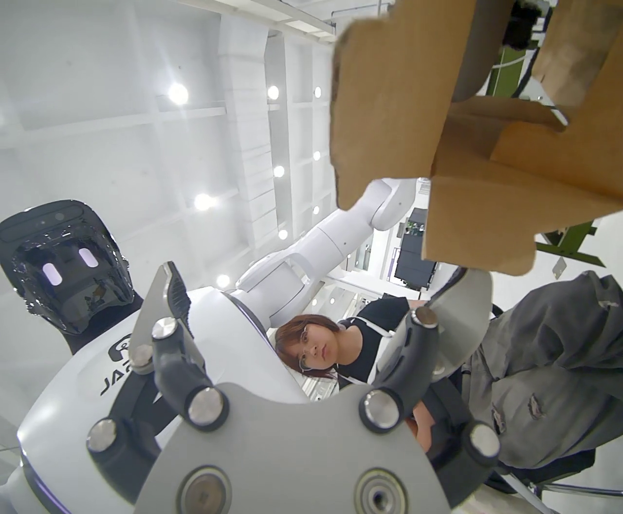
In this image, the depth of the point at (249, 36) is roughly 3.72 metres.
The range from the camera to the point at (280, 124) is 4.75 metres.
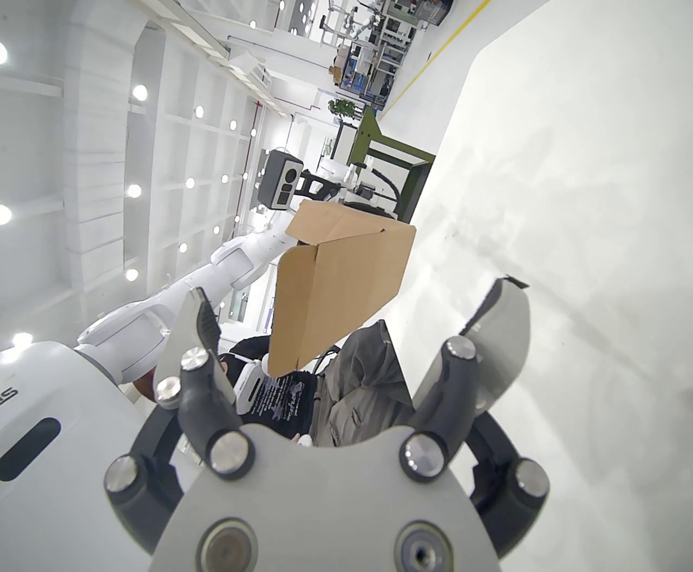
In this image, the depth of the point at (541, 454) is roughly 0.19 metres.
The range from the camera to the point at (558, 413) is 0.19 metres.
